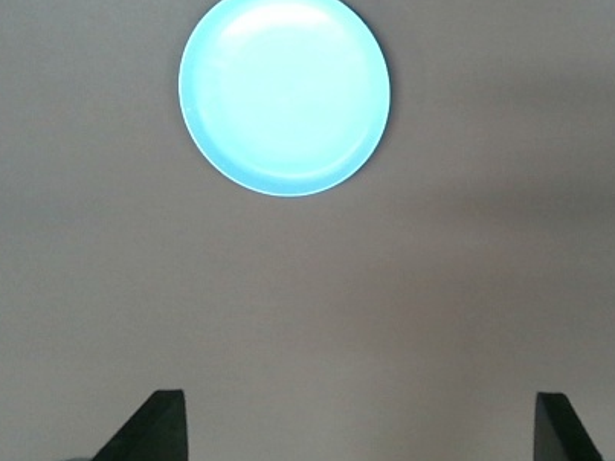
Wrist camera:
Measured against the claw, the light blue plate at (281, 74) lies left.
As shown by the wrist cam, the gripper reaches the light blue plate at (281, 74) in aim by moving up.
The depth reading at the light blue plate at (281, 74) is 0.524 metres.
